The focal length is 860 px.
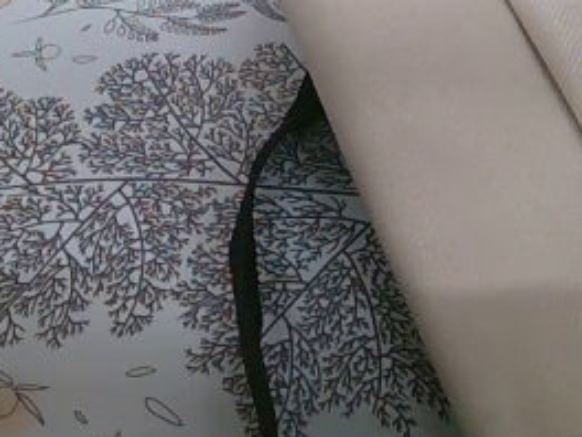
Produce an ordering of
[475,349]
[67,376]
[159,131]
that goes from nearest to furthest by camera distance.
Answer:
[475,349]
[67,376]
[159,131]

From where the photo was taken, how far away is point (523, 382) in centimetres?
14.4

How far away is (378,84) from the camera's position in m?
0.170

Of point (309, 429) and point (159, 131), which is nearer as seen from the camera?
point (309, 429)

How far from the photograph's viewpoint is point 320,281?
0.183 metres

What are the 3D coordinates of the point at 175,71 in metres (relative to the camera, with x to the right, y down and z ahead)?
(-0.030, -0.038, 0.218)

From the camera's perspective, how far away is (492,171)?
0.163 metres

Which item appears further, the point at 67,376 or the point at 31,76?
the point at 31,76

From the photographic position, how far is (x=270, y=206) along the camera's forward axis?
194mm

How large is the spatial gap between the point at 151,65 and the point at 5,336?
0.080 meters

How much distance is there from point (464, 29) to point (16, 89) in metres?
0.115

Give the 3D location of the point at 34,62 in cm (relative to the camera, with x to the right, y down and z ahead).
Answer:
(-6.9, -4.2, 22.3)

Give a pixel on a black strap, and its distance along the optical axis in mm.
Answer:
(256, 314), 180 mm

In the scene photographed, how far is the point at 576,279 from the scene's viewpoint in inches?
6.00

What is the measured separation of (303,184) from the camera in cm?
19.7

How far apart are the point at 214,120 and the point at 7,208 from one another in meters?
0.054

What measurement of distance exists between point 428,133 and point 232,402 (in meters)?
0.064

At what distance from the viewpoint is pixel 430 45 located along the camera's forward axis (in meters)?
0.177
